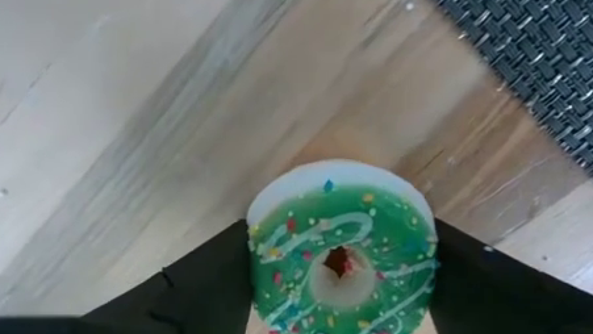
How much distance separates the camera from the tiny green donut (cm)? Reply in plain English.

It's roughly 10.0 cm from the lens.

